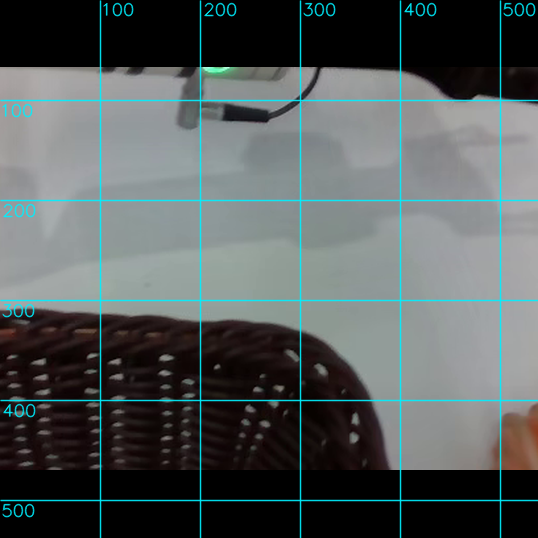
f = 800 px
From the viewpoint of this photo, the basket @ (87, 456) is 28 centimeters away.
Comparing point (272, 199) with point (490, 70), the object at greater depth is point (272, 199).
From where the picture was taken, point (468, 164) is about 48 centimeters away.
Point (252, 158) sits 46 centimeters from the camera.
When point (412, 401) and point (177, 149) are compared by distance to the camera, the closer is point (412, 401).
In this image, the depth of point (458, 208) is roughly 46 centimeters.
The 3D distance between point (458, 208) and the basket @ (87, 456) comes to 27 centimeters.
